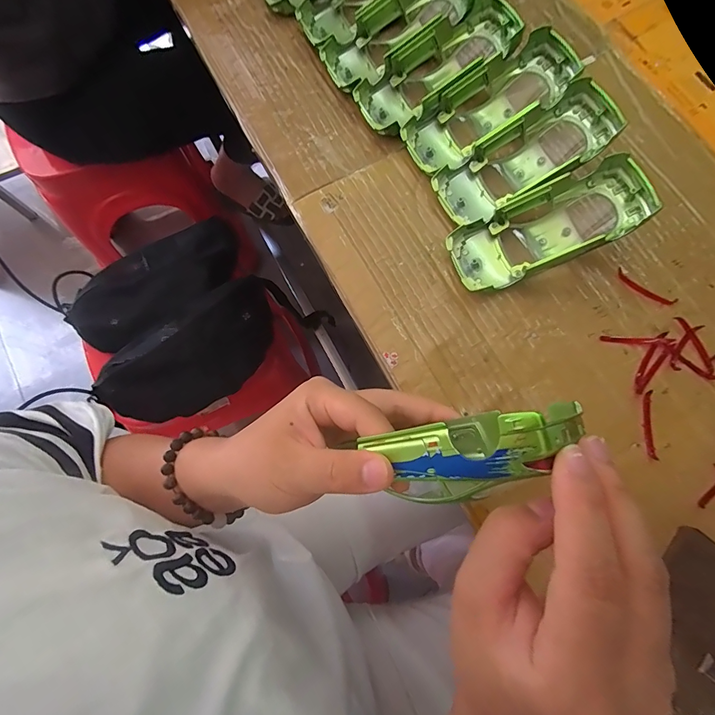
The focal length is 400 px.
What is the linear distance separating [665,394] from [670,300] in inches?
2.76

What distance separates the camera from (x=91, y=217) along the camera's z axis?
0.805 metres

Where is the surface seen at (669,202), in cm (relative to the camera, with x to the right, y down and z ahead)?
(24.1, -11.9, 31.1)

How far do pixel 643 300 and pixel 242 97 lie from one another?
0.365 metres

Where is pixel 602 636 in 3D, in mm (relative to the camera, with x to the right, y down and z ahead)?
(74, 84, 122)

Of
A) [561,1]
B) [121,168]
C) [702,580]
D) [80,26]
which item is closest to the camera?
[702,580]

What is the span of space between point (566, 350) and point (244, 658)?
0.270 m

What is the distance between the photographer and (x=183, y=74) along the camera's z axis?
633 mm

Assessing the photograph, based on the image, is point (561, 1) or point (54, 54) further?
point (54, 54)

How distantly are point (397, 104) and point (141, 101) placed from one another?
1.723 ft

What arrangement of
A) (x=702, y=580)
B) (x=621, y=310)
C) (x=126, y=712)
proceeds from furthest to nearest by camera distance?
(x=621, y=310)
(x=702, y=580)
(x=126, y=712)

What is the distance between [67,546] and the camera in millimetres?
192

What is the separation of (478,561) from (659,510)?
0.171 metres

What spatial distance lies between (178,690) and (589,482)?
0.191 metres

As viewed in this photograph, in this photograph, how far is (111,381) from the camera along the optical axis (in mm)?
539

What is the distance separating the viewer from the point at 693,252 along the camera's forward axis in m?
0.301

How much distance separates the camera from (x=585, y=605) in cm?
12.0

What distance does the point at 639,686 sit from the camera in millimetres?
122

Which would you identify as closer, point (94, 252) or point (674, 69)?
point (674, 69)

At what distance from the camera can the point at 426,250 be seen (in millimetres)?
307

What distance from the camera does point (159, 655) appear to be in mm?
178

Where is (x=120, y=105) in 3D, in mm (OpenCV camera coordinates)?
(-376, -400, 639)

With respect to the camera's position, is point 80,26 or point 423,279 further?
point 80,26
